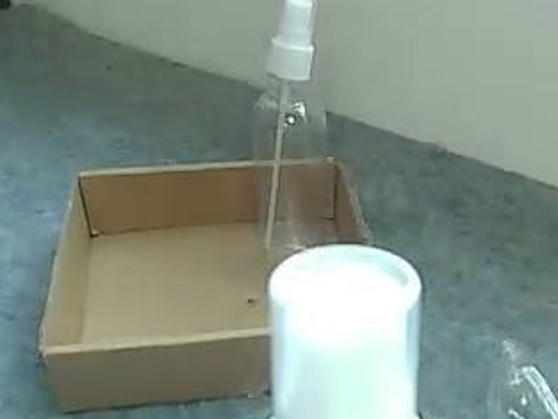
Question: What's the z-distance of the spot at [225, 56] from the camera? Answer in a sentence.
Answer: It's 658 mm away.

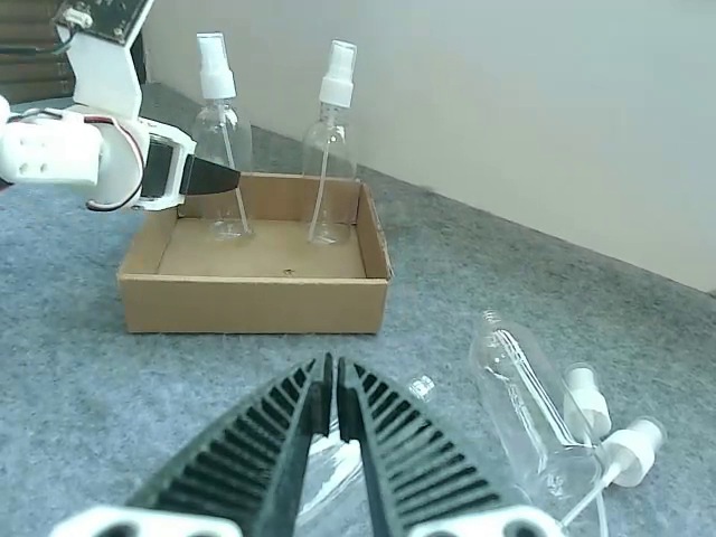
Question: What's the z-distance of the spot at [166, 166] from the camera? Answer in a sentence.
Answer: It's 288 mm away.

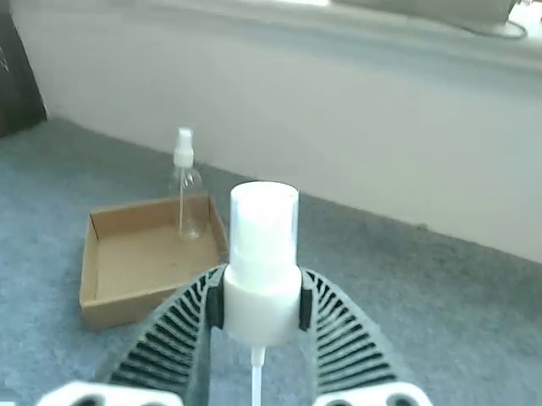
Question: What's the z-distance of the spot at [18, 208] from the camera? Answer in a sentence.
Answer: It's 533 mm away.

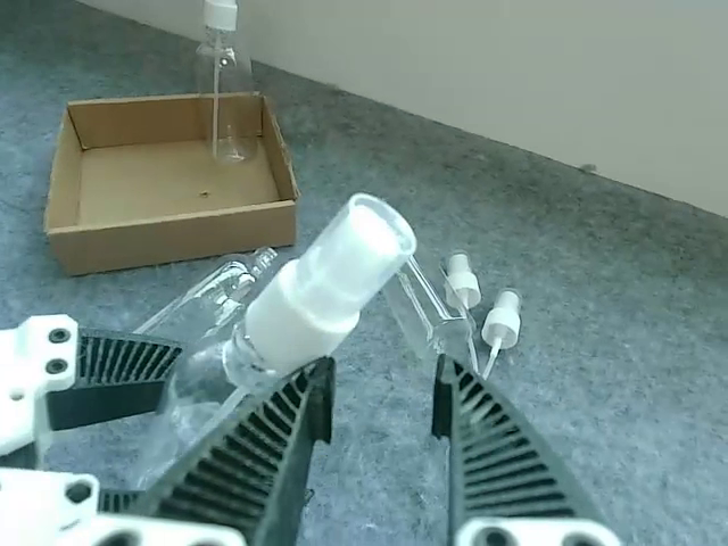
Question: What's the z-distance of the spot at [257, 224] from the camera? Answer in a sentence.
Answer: It's 349 mm away.

